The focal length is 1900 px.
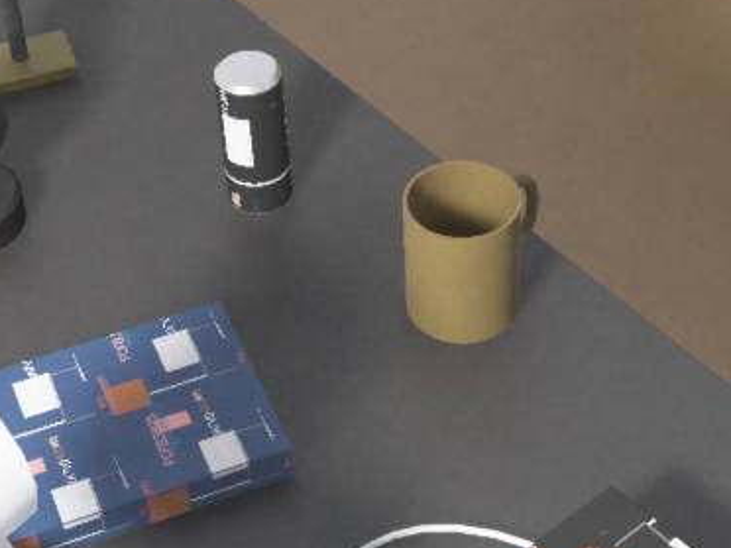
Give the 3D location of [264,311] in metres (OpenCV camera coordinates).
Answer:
(-0.078, 0.029, 1.464)

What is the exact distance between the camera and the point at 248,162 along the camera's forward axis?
4.906 ft

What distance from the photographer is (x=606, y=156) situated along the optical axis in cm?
273.8

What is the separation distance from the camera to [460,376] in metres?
1.41

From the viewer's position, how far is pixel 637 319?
4.734ft

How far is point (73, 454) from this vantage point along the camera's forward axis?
133.1 centimetres

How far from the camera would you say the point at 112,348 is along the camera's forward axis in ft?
4.60

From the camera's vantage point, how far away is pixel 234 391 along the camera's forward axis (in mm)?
1367

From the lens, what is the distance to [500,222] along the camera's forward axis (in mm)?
1441

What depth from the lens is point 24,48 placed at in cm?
166.3
